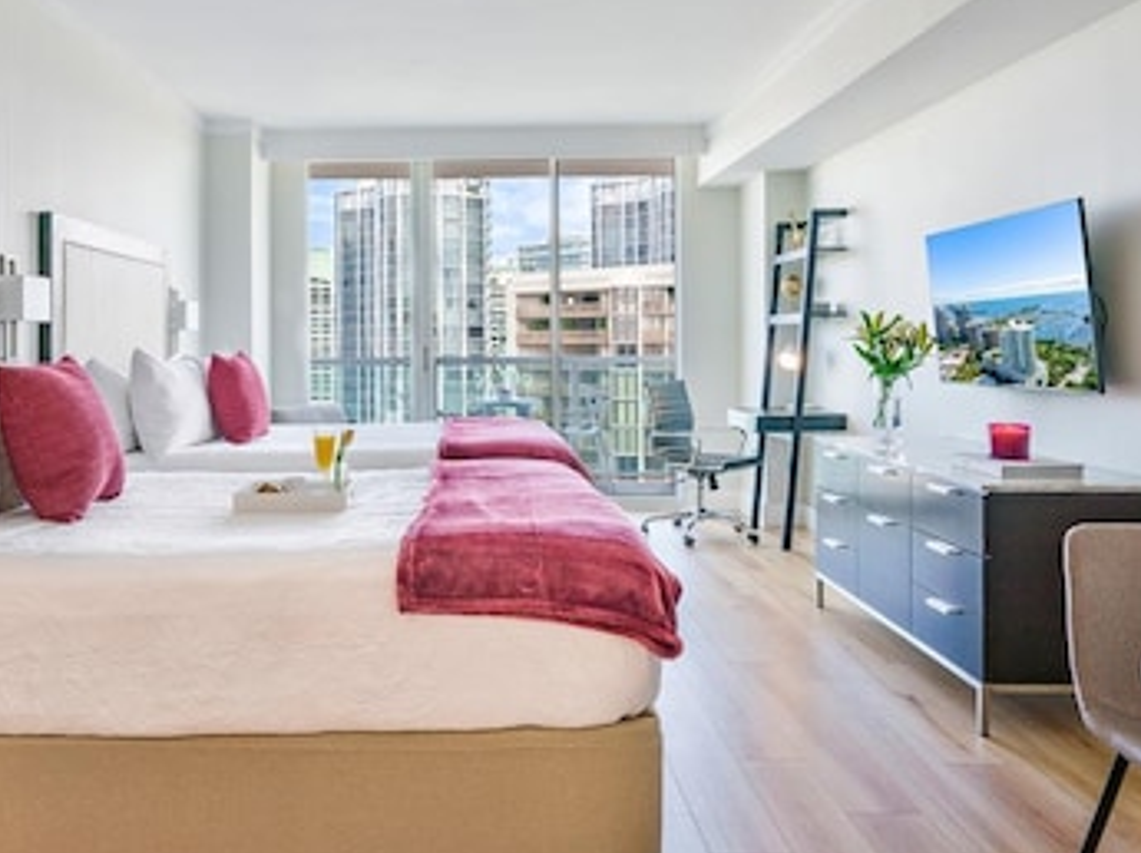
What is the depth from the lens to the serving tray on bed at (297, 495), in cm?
285.2
